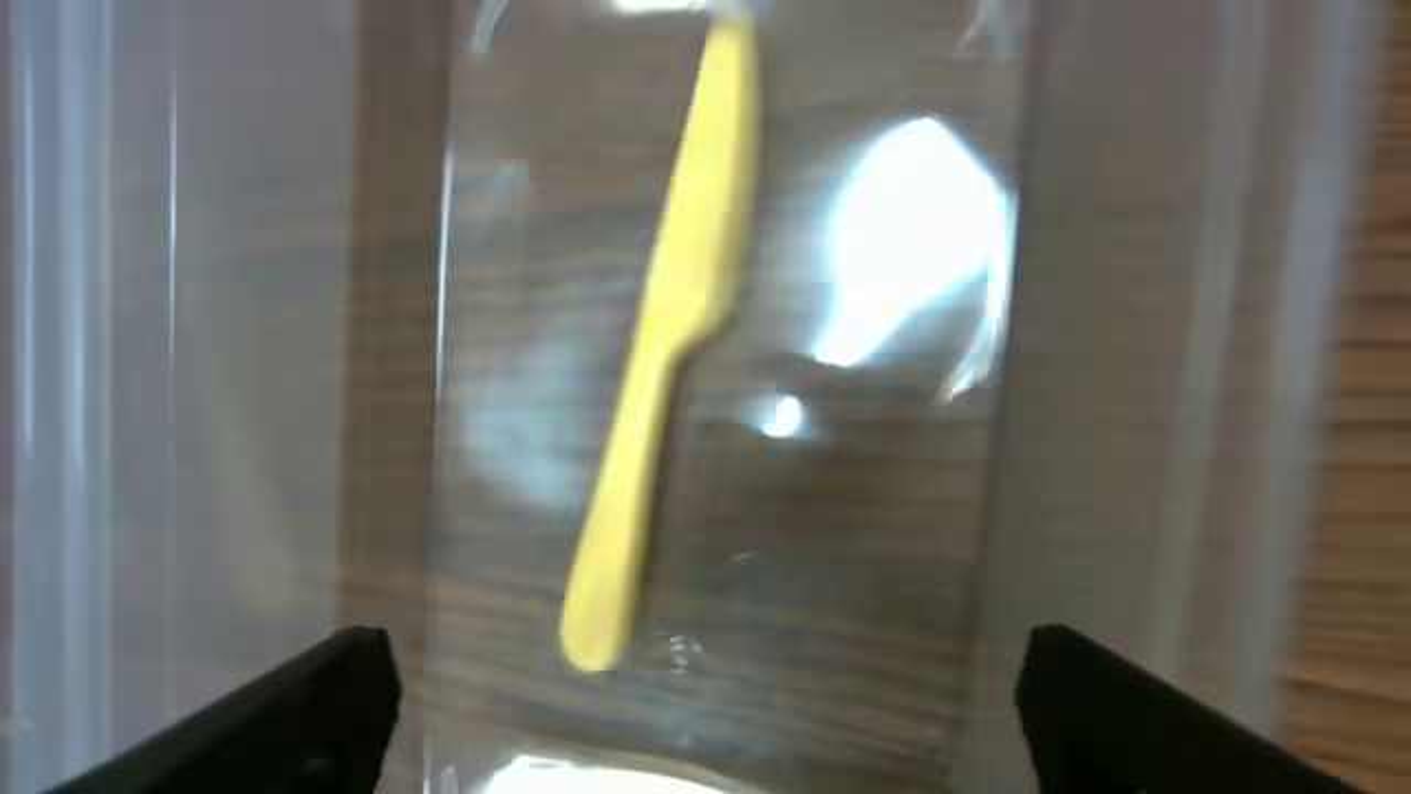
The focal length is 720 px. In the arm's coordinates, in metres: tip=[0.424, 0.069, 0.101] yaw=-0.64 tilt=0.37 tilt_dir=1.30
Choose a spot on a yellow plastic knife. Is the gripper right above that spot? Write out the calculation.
Yellow plastic knife: at (660, 378)
Going straight down, the gripper lands at: (754, 488)
Offset right in the image ~ -0.026 m
Offset up in the image ~ 0.030 m
Image right, in the arm's axes = (cos(yaw), sin(yaw)) = (cos(-0.64), sin(-0.64)) = (0.802, -0.597)
Image up, in the arm's axes = (-sin(yaw), cos(yaw)) = (0.597, 0.802)
Move = offset right * image right + offset up * image up = -0.026 * (0.802, -0.597) + 0.030 * (0.597, 0.802) = (-0.003, 0.040) m
Goal = tip + move = (0.424, 0.069) + (-0.003, 0.040) = (0.421, 0.109) m
Distance to move = sqrt((-0.003)**2 + 0.040**2) = 0.040 m
Lined up (within 0.02 m)? 0.040 >= 0.02, so no
